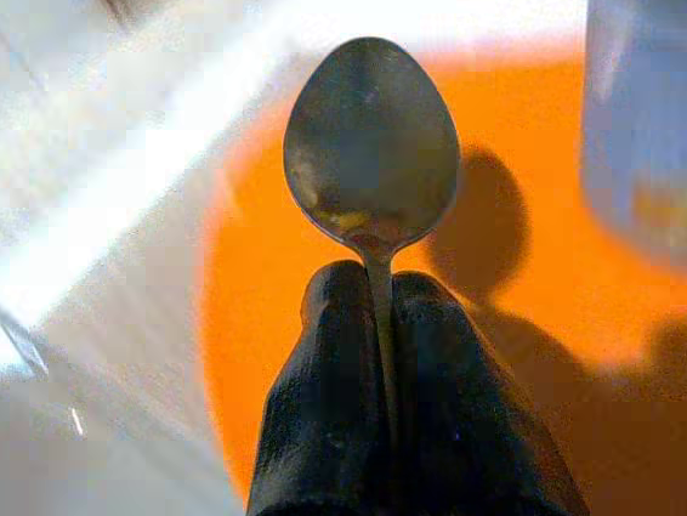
depth of the metal spoon @ x=373, y=145 The metal spoon @ x=373, y=145 sits about 11 cm away.
How far does point x=132, y=137 lie from the point of view of this shot? Estimated at 31 cm.
depth of point x=582, y=375 Point x=582, y=375 sits about 11 cm away.
The metal spoon @ x=373, y=145 is how far from point x=582, y=375? The distance is about 7 cm.
Estimate how far point x=172, y=413 lies from point x=355, y=131 in the physical scene. 11 cm
depth from camera for point x=584, y=288 Roughly 12 cm from the viewpoint.
